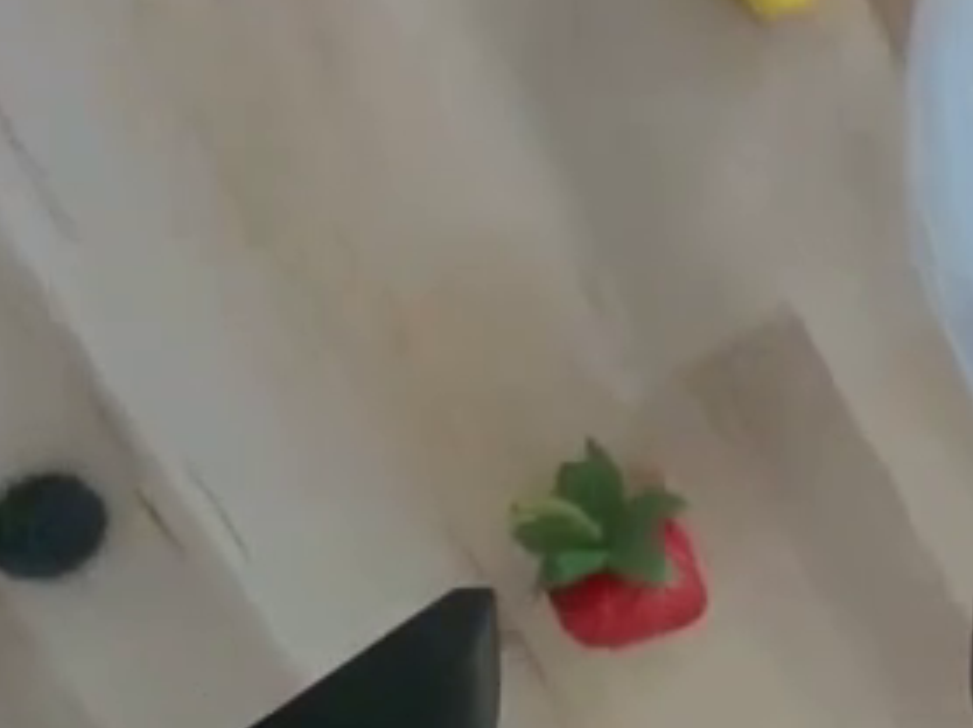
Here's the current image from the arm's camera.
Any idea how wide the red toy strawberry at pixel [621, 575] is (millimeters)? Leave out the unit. 30
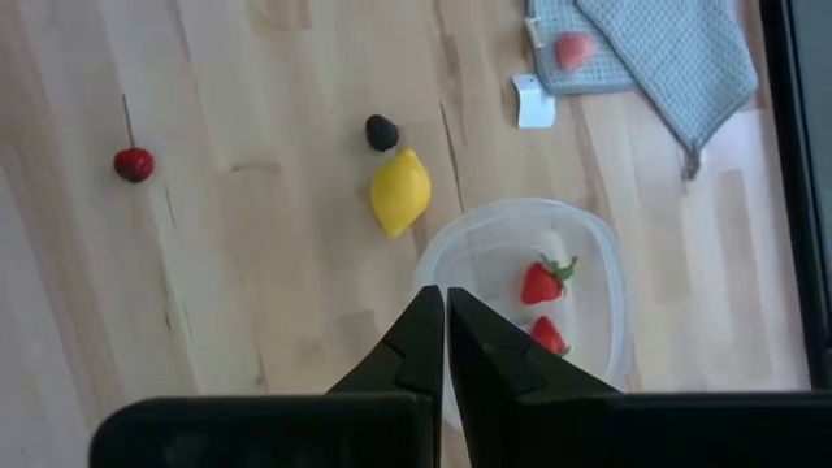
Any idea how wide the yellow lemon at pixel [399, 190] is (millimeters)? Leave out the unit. 48
